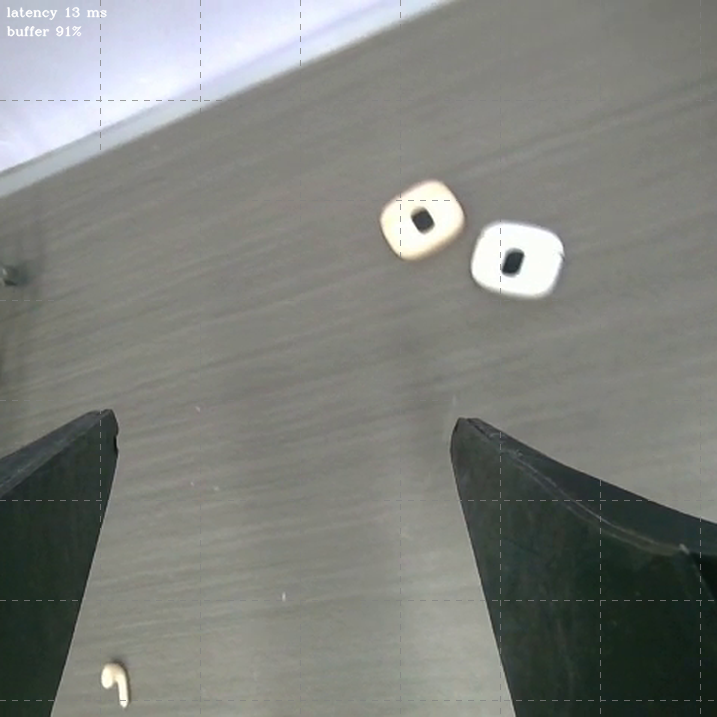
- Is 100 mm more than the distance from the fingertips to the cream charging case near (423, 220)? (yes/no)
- No
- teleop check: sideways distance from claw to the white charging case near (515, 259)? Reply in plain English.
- Probably 142 mm to the right.
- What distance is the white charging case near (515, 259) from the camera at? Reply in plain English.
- Roughly 365 mm.
